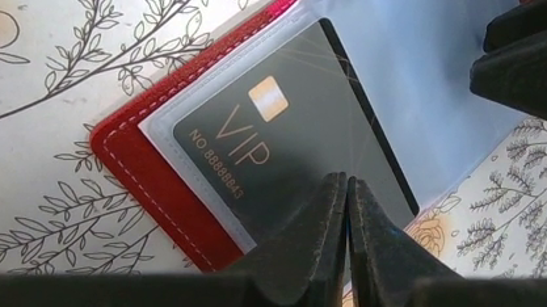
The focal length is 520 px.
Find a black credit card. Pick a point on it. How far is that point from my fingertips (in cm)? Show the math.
Where the fingertips would meet: at (345, 187), depth ~ 14.9 cm
Black credit card: at (293, 121), depth ~ 15.1 cm
Forward = object depth - fingertip depth = 15.1 - 14.9 = 0.2 cm
Right of the fingertips ~ -1.5 cm
Down from the fingertips ~ -1.9 cm
Straight-line distance = sqrt(forward**2 + right**2 + down**2) = sqrt(0.2**2 + (-1.5)**2 + (-1.9)**2) = 2.4 cm
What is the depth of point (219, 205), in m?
0.14
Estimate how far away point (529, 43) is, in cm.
15.5
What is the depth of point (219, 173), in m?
0.14
